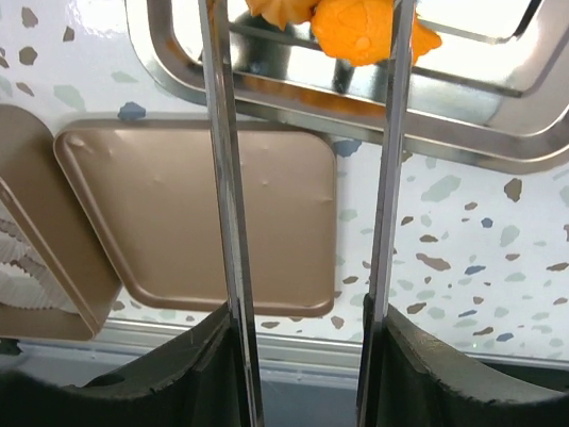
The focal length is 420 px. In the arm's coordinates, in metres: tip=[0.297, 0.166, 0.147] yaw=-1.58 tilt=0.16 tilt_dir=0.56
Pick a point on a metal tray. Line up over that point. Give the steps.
Metal tray: pixel (533, 70)
Spot straight below the gripper: (328, 131)
Offset right in the image: about 0.107 m
Offset up in the image: about 0.037 m
Image right, in the arm's axes = (cos(yaw), sin(yaw)) = (cos(-1.58), sin(-1.58)) = (-0.009, -1.000)
Image up, in the arm's axes = (-sin(yaw), cos(yaw)) = (1.000, -0.009)
Move = offset right * image right + offset up * image up = 0.107 * (-0.009, -1.000) + 0.037 * (1.000, -0.009) = (0.036, -0.107) m
Goal = tip + move = (0.297, 0.166) + (0.036, -0.107) = (0.333, 0.059) m
Distance to move = sqrt(0.036^2 + (-0.107)^2) = 0.113 m
Already lined up (within 0.02 m)? 0.113 >= 0.02, so no
